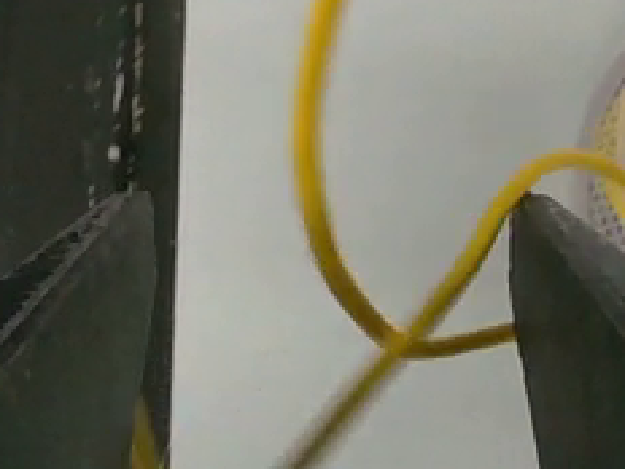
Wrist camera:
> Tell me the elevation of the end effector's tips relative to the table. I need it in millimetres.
248 millimeters
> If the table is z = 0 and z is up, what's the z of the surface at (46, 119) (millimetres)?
0 millimeters
